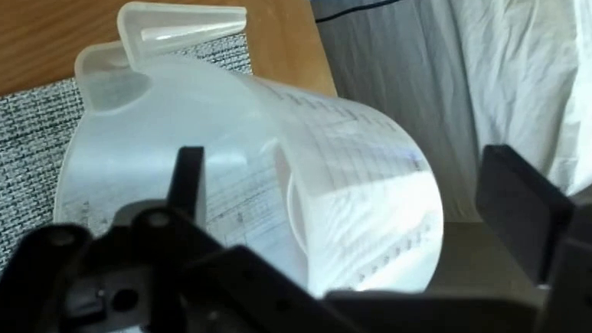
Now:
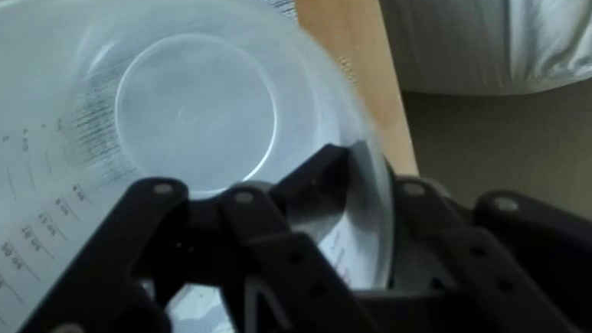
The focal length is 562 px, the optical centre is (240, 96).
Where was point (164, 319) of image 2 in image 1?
on the gripper
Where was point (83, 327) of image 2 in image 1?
on the gripper
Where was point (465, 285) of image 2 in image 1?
on the gripper
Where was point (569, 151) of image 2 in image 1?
hidden
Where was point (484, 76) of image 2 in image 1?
[461, 205]
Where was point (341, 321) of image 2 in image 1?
on the gripper
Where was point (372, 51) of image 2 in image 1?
hidden
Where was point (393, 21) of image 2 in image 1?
hidden
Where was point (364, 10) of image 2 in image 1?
hidden
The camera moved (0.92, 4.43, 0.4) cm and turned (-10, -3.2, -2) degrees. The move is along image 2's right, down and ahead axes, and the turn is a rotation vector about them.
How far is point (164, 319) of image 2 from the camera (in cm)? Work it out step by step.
Match in image 1: it moves with the camera, so can't triangulate
Depth ≈ 9.1 cm
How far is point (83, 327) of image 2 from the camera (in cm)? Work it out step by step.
Match in image 1: it moves with the camera, so can't triangulate
Depth ≈ 8.6 cm
